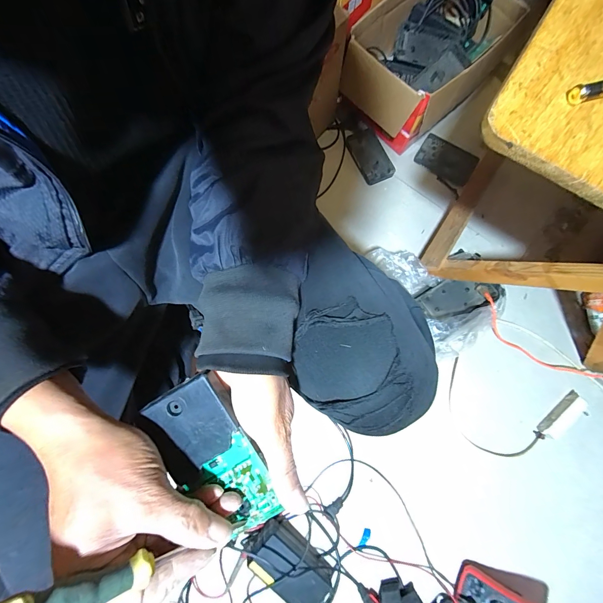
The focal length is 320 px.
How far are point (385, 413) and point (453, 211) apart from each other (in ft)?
2.170

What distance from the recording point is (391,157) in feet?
2.881

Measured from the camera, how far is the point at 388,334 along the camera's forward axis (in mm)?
283

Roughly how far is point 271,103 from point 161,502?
0.992ft

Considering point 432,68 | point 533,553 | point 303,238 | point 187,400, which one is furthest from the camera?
point 432,68

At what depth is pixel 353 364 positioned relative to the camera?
0.920 feet

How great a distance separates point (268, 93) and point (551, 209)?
3.072ft

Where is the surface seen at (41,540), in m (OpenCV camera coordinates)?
(-0.246, 0.227, 0.311)

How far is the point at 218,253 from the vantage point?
26.3 cm

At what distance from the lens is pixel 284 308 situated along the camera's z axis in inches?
10.28

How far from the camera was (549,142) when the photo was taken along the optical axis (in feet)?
0.937

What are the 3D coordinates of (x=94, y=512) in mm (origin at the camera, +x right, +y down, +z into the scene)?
(-123, 126, 195)

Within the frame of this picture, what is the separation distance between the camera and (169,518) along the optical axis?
209 mm

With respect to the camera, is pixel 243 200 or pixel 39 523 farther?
pixel 39 523

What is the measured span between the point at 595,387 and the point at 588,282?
16.34 inches

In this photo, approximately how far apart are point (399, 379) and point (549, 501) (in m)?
0.769

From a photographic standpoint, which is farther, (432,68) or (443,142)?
(443,142)

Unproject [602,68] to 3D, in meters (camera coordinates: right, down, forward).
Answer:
(0.282, -0.218, 0.300)

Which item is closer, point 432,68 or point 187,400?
point 187,400

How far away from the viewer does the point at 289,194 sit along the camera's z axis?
0.900 ft

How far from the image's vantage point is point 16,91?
0.561 ft

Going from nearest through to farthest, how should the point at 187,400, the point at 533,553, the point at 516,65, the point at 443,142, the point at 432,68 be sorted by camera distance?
the point at 187,400
the point at 516,65
the point at 533,553
the point at 432,68
the point at 443,142

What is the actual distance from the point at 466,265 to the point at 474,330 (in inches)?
6.68
